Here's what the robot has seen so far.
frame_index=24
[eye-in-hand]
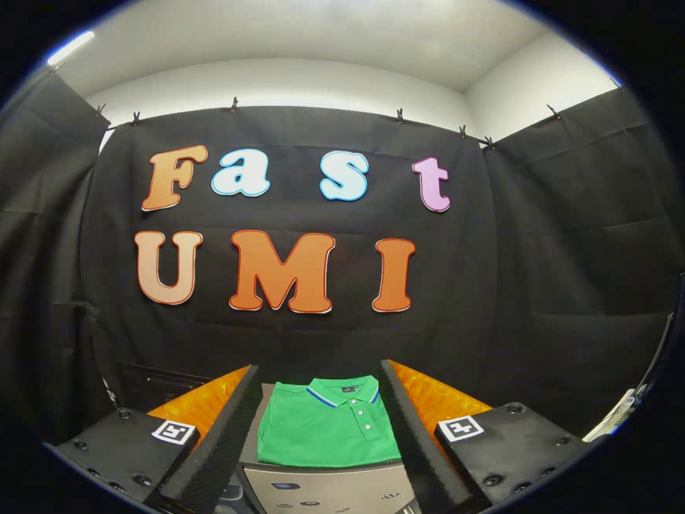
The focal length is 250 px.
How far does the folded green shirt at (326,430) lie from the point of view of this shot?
around 35.4 centimeters
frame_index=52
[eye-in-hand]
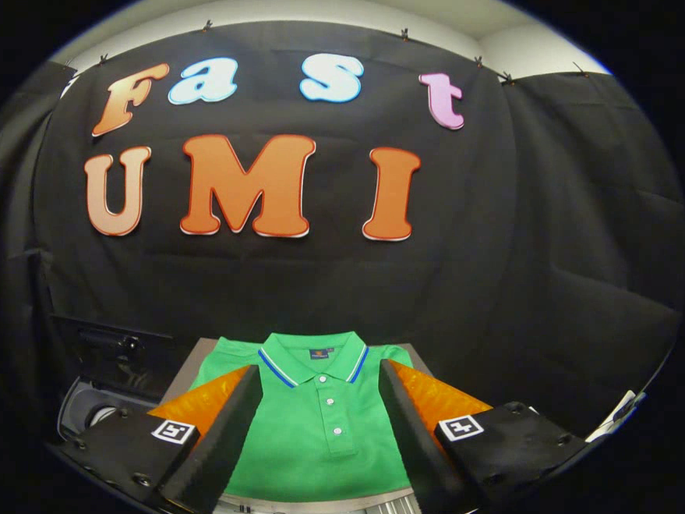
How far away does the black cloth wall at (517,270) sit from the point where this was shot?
around 88.1 centimeters
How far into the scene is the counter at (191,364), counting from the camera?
around 30.3 centimeters
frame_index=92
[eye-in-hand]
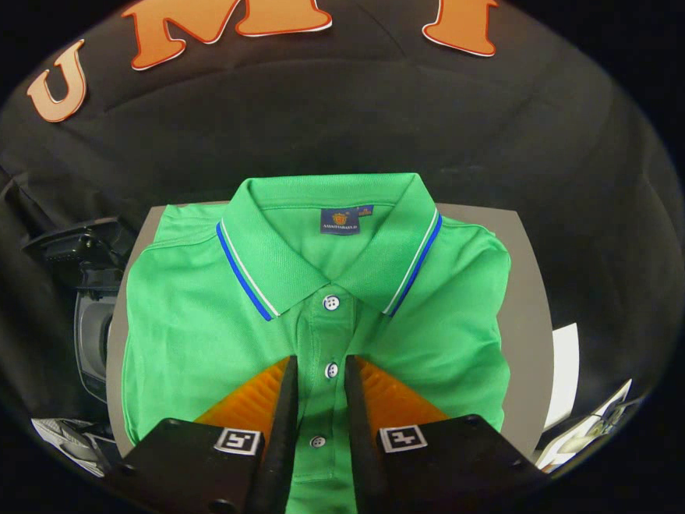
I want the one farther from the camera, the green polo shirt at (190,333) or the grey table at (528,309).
the grey table
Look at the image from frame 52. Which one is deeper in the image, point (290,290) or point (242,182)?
point (290,290)
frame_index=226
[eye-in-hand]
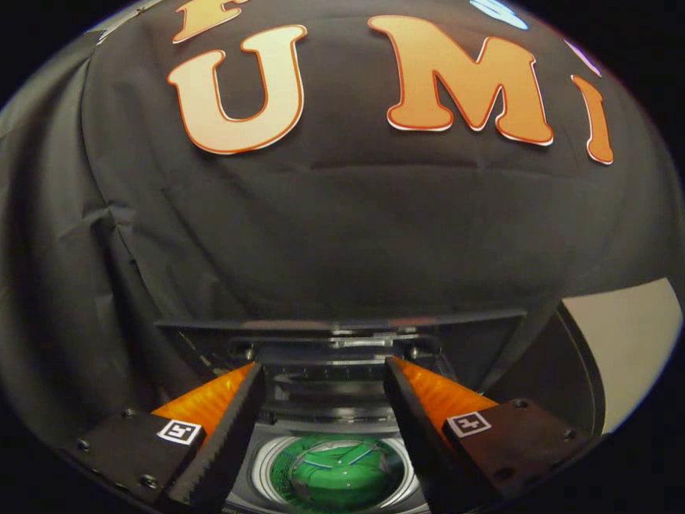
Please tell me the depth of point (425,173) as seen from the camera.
around 42.6 centimeters
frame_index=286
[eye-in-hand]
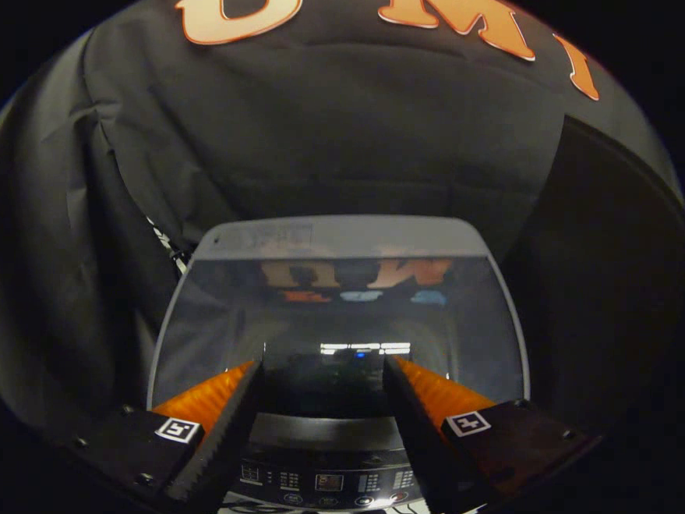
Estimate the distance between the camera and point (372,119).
around 44.0 centimeters
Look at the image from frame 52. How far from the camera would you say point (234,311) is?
around 70.0 centimeters
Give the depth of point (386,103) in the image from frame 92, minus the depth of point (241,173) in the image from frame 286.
-12.9 centimeters
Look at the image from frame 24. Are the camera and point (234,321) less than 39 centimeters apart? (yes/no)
no
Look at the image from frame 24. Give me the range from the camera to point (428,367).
around 95.4 centimeters
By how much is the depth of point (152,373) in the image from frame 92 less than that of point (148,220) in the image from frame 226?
37.1 centimeters
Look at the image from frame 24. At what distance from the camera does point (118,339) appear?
around 66.7 centimeters
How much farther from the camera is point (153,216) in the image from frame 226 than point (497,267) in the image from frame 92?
34.0 centimeters
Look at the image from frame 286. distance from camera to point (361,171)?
around 53.5 centimeters
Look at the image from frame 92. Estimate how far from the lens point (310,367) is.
around 12.5 centimeters
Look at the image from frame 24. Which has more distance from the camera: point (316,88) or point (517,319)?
point (316,88)
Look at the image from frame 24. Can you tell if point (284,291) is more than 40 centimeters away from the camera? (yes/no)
yes
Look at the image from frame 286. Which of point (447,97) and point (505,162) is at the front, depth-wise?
point (447,97)
